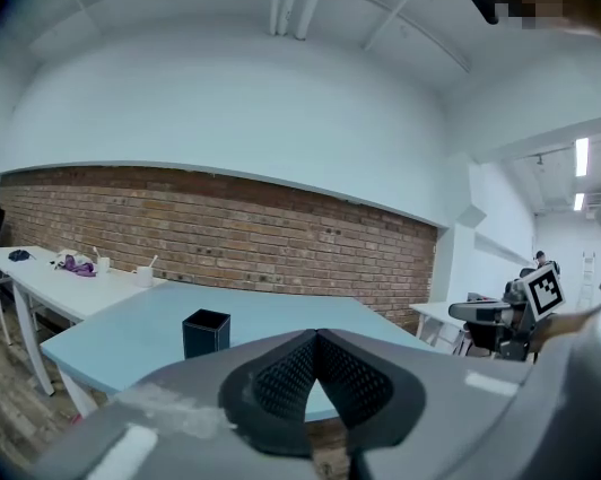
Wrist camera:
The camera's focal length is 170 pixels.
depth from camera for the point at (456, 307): Approximately 8.4 inches.
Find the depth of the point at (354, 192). Approximately 37.4 inches.
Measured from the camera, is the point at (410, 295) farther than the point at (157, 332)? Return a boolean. True
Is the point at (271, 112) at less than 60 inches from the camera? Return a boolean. True
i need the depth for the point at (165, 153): Approximately 28.5 inches.
